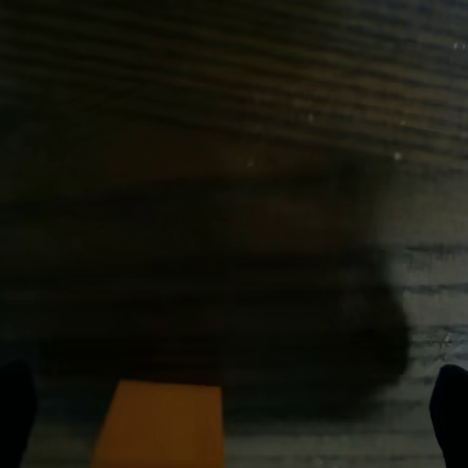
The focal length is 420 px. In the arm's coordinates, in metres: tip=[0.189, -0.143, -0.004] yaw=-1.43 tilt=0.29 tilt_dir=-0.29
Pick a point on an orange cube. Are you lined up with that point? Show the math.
Orange cube: at (157, 423)
Spot straight below the gripper: (226, 371)
Gap right in the picture ≈ -0.016 m
Gap up in the picture ≈ -0.006 m
Picture right, in the arm's axes = (cos(yaw), sin(yaw)) = (cos(-1.43), sin(-1.43)) = (0.140, -0.990)
Picture up, in the arm's axes = (-sin(yaw), cos(yaw)) = (0.990, 0.140)
Move = gap right × picture right + gap up × picture up = -0.016 × (0.140, -0.990) + (-0.006) × (0.990, 0.140) = (-0.008, 0.015) m
Target = tip + move = (0.189, -0.143) + (-0.008, 0.015) = (0.181, -0.128) m
Distance to move = √((-0.008)² + 0.015²) = 0.017 m
Lined up (within 0.02 m)? 0.017 < 0.02, so yes
